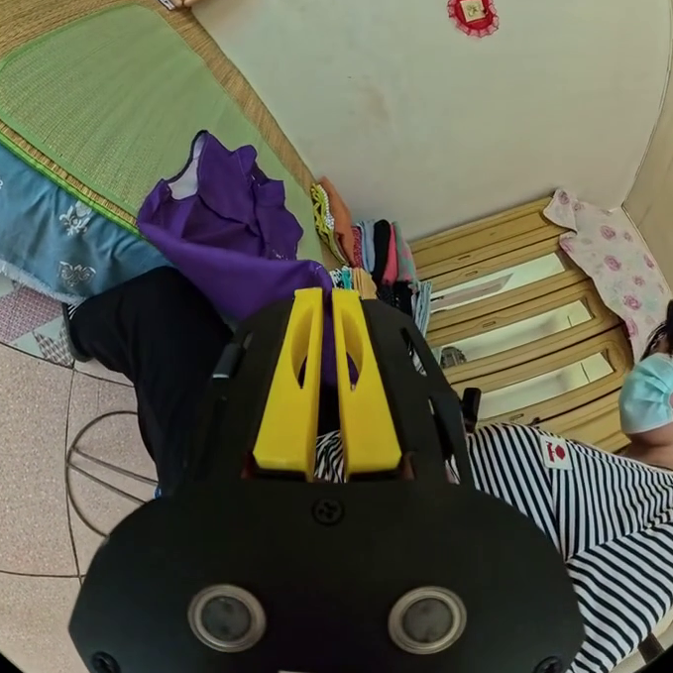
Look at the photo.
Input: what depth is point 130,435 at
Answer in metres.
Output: 0.886
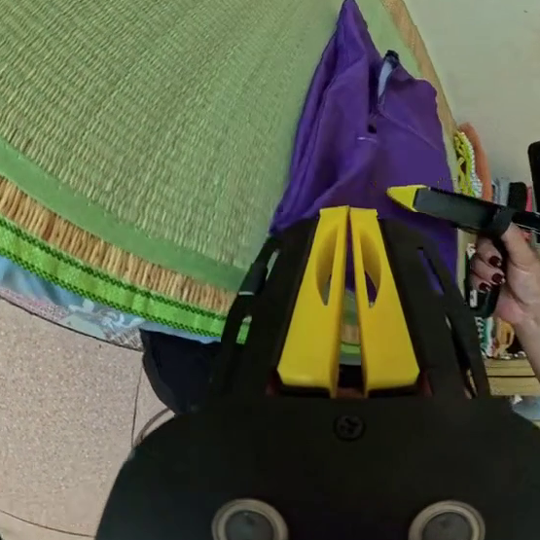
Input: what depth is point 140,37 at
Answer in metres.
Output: 0.156
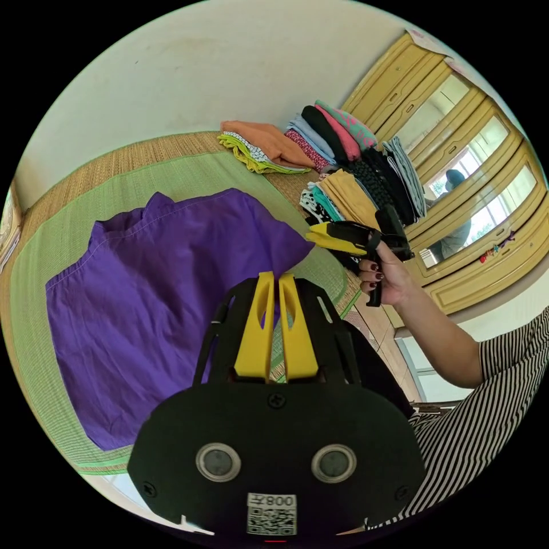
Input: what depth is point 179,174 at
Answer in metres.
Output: 0.436
